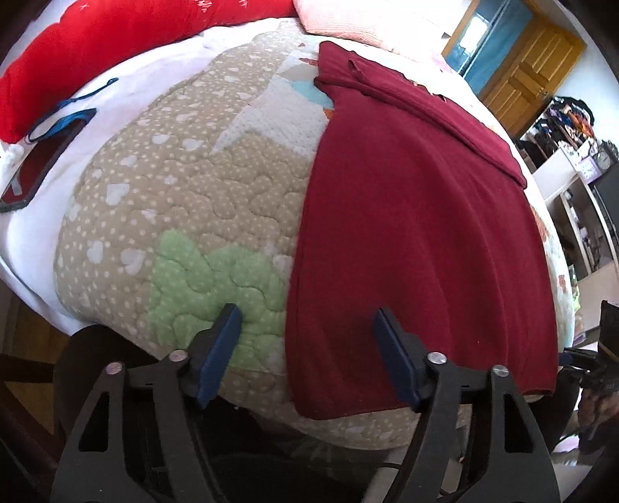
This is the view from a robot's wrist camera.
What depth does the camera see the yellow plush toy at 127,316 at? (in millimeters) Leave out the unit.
not in this picture
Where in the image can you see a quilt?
201,217
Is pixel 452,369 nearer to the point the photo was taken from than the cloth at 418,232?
yes
